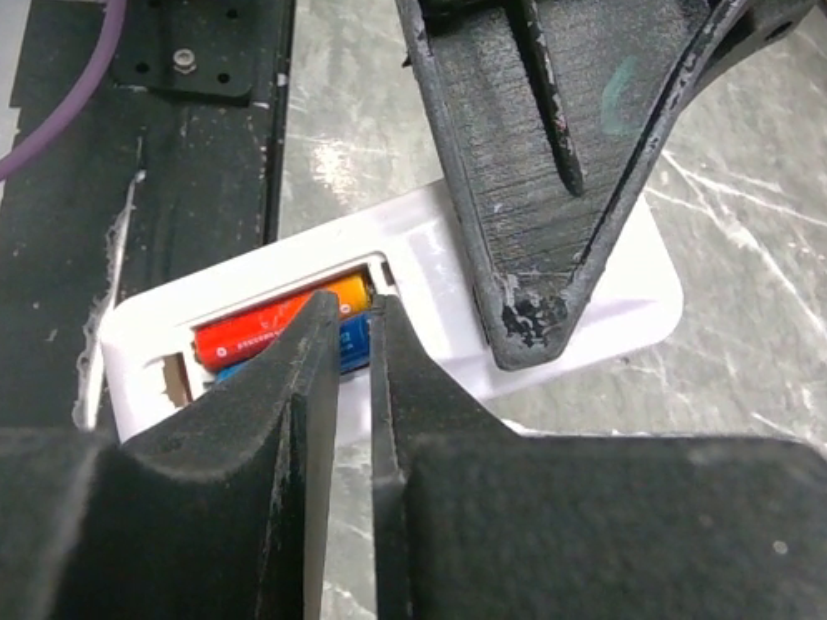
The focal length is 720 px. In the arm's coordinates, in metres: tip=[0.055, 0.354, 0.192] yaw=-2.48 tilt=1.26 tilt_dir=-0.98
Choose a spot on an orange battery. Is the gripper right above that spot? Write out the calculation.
Orange battery: at (237, 336)
Spot straight below the gripper: (289, 413)
Error right in the picture ≈ -0.023 m
Error up in the picture ≈ -0.004 m
Picture right, in the arm's axes = (cos(yaw), sin(yaw)) = (cos(-2.48), sin(-2.48)) = (-0.789, -0.614)
Picture up, in the arm's axes = (-sin(yaw), cos(yaw)) = (0.614, -0.789)
Move = error right × picture right + error up × picture up = -0.023 × (-0.789, -0.614) + (-0.004) × (0.614, -0.789) = (0.016, 0.017) m
Target = tip + move = (0.055, 0.354) + (0.016, 0.017) = (0.071, 0.371) m
Length of the move = √(0.016² + 0.017²) = 0.023 m
Lined up (within 0.02 m)? 0.023 ≥ 0.02, so no
